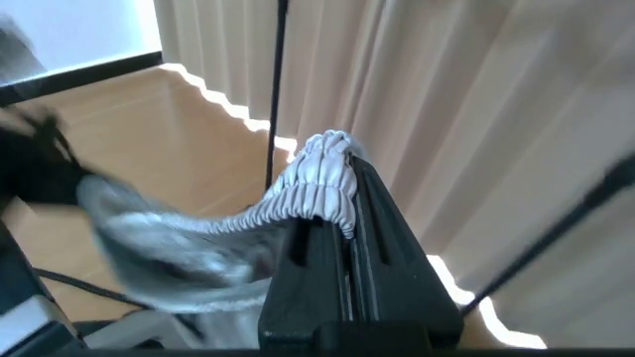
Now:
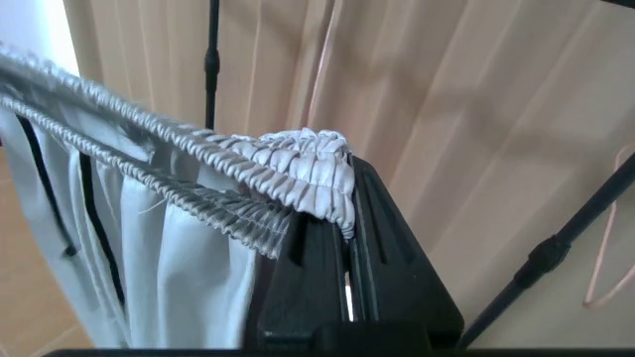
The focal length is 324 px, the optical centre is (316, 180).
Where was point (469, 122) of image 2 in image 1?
[554, 46]
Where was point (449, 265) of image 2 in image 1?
[512, 207]
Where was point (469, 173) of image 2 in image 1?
[547, 105]
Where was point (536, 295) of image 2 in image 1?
[609, 242]
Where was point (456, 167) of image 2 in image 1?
[533, 99]
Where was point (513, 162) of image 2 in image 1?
[602, 91]
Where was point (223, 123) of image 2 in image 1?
[289, 60]
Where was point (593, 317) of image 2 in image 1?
out of view
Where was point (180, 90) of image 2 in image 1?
[248, 28]
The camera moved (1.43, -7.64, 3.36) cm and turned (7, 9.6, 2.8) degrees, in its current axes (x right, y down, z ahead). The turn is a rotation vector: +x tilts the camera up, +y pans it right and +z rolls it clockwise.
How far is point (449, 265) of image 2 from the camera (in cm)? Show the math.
In image 1: (512, 207)
Lens distortion: small
Corrected for the turn = (512, 207) rotated by (-7, -9.6, -2.8) degrees = (448, 236)
Parallax in y = 236 - 265 = -29 px
Pixels from centre = 236 - 180 = 56 px
Depth = (focal length * move down - pixels from centre * move ahead) / parallax = (324 * (-7.64) - 56 * 3.36) / (-29) = (-2475.36 - 188.16) / (-29) = -2663.52 / (-29) = 91.8 cm
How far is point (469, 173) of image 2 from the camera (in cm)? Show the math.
In image 1: (547, 105)
Lens distortion: small
Corrected for the turn = (547, 105) rotated by (-7, -9.6, -2.8) degrees = (467, 142)
Parallax in y = 142 - 173 = -31 px
Pixels from centre = 142 - 180 = -38 px
Depth = (focal length * move down - pixels from centre * move ahead) / parallax = (324 * (-7.64) - (-38) * 3.36) / (-31) = (-2475.36 - (-127.68)) / (-31) = -2347.68 / (-31) = 75.7 cm
